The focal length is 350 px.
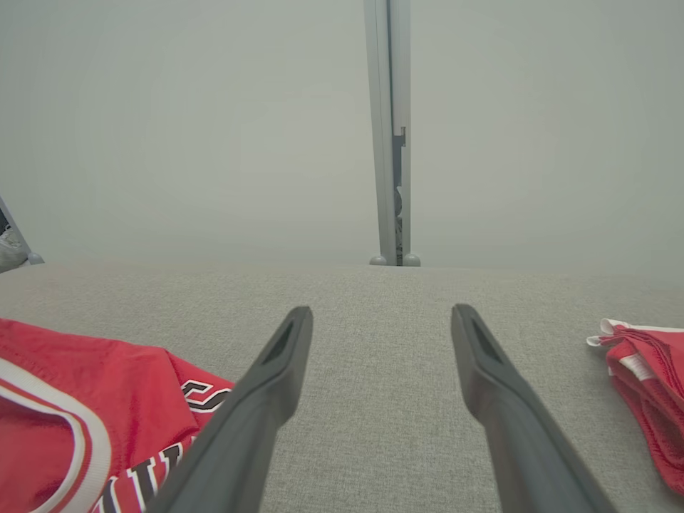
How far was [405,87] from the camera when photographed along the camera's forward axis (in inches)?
25.25

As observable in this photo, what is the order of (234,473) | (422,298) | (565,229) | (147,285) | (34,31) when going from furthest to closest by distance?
(34,31) > (565,229) > (147,285) > (422,298) > (234,473)

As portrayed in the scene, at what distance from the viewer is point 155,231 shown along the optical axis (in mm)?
898

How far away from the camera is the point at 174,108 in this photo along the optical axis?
76.1cm

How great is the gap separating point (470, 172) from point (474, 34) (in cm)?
22.3

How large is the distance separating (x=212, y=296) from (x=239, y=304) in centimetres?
4.7

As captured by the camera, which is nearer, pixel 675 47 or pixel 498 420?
pixel 498 420

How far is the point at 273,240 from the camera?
82.6cm

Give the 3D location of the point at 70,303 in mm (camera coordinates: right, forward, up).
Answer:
(-341, 467, -60)

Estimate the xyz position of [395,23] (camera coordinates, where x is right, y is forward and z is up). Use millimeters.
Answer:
(91, 609, 392)

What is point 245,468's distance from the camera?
64 millimetres

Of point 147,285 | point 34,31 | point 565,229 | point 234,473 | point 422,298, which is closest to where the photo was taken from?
point 234,473

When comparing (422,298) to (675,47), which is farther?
(675,47)

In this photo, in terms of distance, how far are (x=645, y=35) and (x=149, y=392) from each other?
784mm

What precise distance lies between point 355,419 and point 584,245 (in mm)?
640

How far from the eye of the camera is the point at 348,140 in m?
0.697

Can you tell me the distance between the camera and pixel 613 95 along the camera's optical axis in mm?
548

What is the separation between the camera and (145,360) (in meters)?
0.254

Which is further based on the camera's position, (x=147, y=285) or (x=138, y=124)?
(x=138, y=124)

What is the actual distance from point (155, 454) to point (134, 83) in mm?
790

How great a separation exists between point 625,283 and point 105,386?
500 mm

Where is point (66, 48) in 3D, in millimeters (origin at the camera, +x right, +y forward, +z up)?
(-549, 765, 415)

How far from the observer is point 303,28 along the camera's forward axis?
25.38 inches
